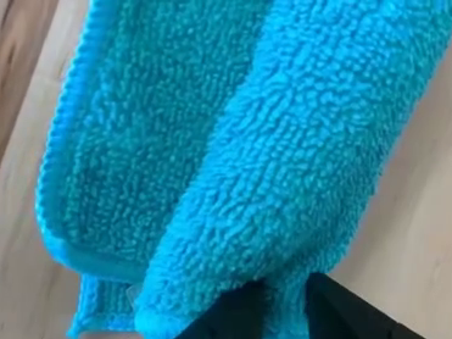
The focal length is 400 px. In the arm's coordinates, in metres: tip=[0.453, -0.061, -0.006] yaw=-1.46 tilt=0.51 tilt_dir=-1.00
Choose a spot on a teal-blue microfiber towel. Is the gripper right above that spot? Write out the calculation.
Teal-blue microfiber towel: pixel (239, 101)
Spot straight below the gripper: (290, 291)
Gap right in the picture: about -0.011 m
Gap up in the picture: about 0.052 m
Picture right, in the arm's axes = (cos(yaw), sin(yaw)) = (cos(-1.46), sin(-1.46)) = (0.111, -0.994)
Picture up, in the arm's axes = (-sin(yaw), cos(yaw)) = (0.994, 0.111)
Move = gap right * picture right + gap up * picture up = -0.011 * (0.111, -0.994) + 0.052 * (0.994, 0.111) = (0.050, 0.017) m
Goal = tip + move = (0.453, -0.061) + (0.050, 0.017) = (0.503, -0.044) m
Distance to move = sqrt(0.050^2 + 0.017^2) = 0.053 m
Lined up (within 0.02 m)? 0.053 >= 0.02, so no
